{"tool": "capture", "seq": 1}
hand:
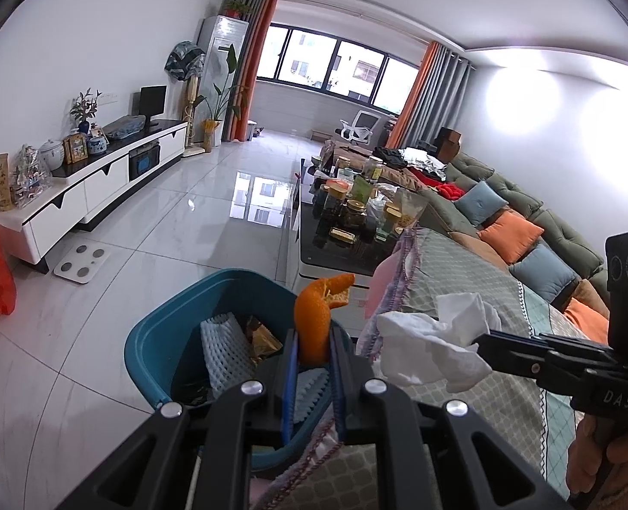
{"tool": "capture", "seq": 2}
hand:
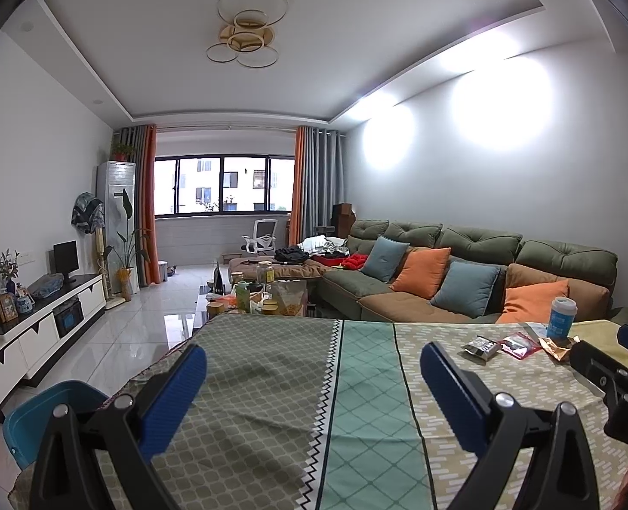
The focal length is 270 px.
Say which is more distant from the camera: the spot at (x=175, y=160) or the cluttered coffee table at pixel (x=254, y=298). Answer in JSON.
{"estimate": "spot at (x=175, y=160)"}
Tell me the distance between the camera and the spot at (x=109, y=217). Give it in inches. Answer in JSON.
{"estimate_in": 96.4}
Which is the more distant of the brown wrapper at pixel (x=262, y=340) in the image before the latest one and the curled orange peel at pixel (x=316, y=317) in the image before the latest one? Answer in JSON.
{"estimate": "brown wrapper"}
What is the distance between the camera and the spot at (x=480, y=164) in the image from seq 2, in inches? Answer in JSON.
{"estimate_in": 69.4}
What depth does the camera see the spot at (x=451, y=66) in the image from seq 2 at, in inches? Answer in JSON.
{"estimate_in": 65.2}
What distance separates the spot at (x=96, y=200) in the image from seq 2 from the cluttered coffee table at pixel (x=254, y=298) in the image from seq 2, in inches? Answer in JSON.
{"estimate_in": 99.0}
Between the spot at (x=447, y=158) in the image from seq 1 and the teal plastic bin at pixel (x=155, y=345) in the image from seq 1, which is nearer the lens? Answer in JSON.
{"estimate": "teal plastic bin at pixel (x=155, y=345) in the image from seq 1"}
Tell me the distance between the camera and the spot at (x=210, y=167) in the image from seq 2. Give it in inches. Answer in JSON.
{"estimate_in": 175.6}
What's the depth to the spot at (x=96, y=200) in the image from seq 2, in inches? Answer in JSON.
{"estimate_in": 86.9}
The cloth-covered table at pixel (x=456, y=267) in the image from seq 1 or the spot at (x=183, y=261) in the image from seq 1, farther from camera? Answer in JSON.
{"estimate": "spot at (x=183, y=261) in the image from seq 1"}
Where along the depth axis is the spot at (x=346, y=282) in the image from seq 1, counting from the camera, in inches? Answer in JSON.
{"estimate_in": 6.0}
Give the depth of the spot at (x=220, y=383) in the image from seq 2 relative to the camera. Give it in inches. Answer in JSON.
{"estimate_in": 9.8}
